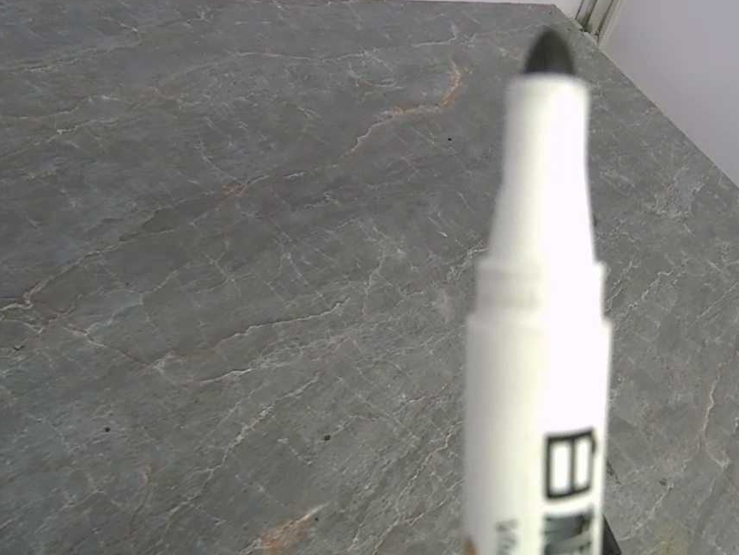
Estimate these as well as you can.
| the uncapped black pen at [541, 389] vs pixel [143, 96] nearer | The uncapped black pen at [541, 389] |
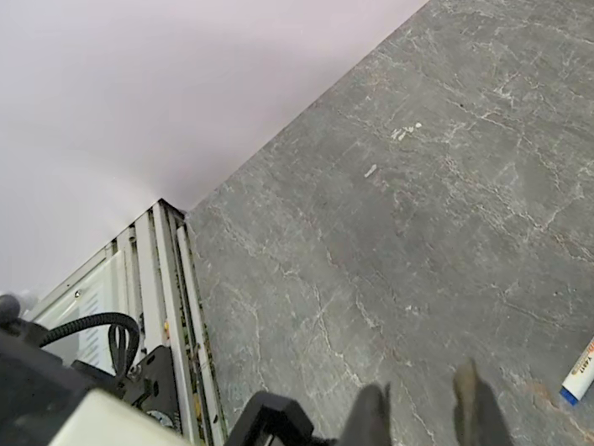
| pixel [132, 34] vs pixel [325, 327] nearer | Pixel [325, 327] |
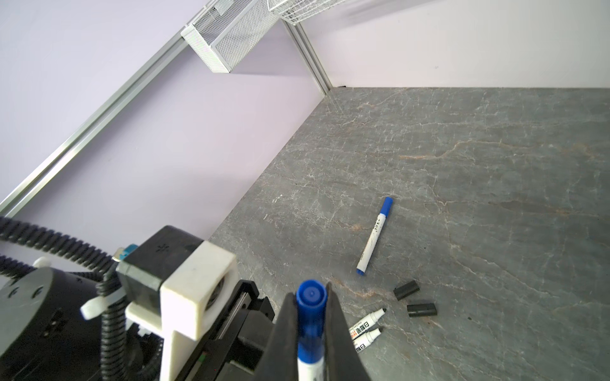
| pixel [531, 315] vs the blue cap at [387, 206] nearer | Pixel [531, 315] |
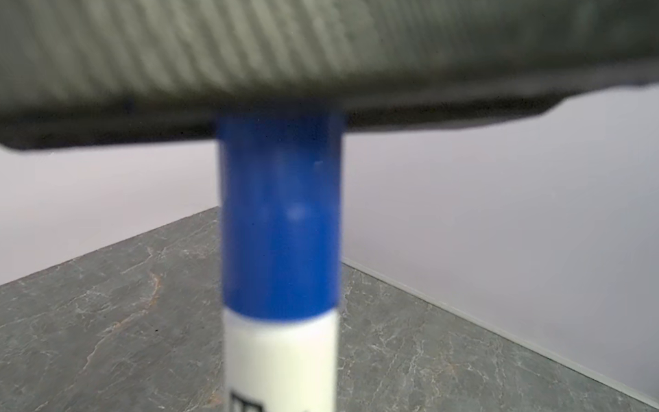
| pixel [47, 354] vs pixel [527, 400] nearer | Pixel [47, 354] |
